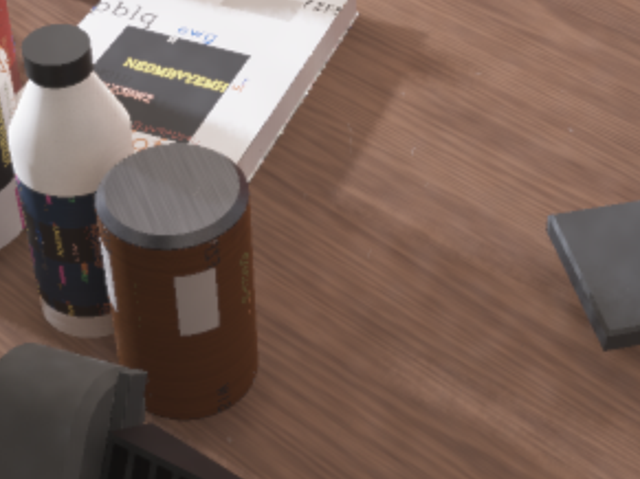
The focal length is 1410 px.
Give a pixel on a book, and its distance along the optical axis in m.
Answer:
(216, 45), 0.837 m

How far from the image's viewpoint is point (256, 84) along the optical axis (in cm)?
81.0

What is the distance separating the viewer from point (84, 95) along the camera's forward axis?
62.4cm

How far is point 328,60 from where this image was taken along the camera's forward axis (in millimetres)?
867

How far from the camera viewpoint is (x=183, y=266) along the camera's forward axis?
1.961 ft

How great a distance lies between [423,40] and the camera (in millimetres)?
882

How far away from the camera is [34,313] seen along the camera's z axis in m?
0.72

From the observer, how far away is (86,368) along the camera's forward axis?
1.710 ft

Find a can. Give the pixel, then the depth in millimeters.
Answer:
(181, 275), 601 millimeters
